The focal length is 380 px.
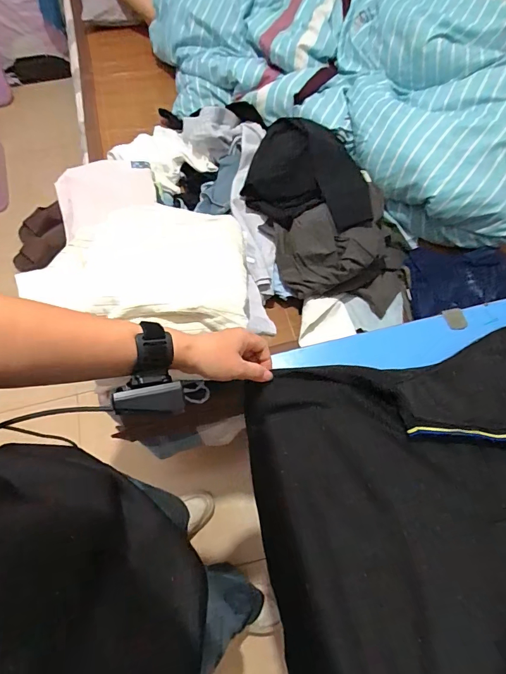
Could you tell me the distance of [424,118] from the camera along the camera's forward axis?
89.5 cm

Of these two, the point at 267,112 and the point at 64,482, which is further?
the point at 267,112

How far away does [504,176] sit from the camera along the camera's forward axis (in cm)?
85.6

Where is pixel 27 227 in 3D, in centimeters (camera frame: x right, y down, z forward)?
(-96.2, -46.8, 163.6)

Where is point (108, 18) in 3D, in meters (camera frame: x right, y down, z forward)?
(-0.579, -1.278, 1.534)

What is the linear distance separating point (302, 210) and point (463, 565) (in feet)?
2.418

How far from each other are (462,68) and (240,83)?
59.7 centimetres

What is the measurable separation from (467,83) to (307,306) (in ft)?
2.212

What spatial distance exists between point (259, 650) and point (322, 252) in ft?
3.379

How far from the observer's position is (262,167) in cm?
97.3

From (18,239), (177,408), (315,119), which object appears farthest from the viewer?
(18,239)

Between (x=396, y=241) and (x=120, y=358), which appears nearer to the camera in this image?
(x=120, y=358)

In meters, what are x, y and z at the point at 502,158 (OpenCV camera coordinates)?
(0.559, -0.401, 0.859)

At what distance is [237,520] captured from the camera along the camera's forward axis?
1137 millimetres

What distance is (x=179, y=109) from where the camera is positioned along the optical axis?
3.996 ft

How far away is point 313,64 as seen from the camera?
1085 mm

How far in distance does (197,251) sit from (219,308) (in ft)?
0.465

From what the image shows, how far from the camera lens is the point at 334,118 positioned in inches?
41.07

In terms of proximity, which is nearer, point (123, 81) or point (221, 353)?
point (221, 353)

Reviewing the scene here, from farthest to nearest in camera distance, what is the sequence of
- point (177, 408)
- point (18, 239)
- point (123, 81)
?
1. point (18, 239)
2. point (123, 81)
3. point (177, 408)

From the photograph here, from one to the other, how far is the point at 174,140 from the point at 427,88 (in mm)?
753

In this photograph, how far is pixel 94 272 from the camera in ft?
2.047

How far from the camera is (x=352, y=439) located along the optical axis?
47.8 cm
